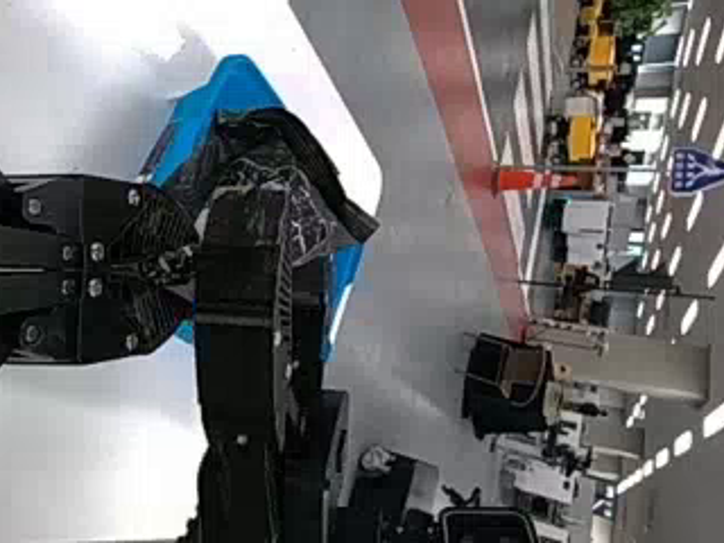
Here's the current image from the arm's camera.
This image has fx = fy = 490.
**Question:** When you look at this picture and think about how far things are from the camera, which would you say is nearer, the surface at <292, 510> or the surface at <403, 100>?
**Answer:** surface at <292, 510>

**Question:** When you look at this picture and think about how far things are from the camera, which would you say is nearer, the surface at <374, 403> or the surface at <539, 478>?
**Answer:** surface at <374, 403>

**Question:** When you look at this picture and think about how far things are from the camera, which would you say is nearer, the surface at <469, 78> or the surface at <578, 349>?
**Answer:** surface at <469, 78>

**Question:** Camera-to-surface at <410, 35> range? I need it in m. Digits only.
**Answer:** 2.77

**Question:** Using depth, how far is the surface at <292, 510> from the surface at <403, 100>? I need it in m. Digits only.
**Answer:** 2.81

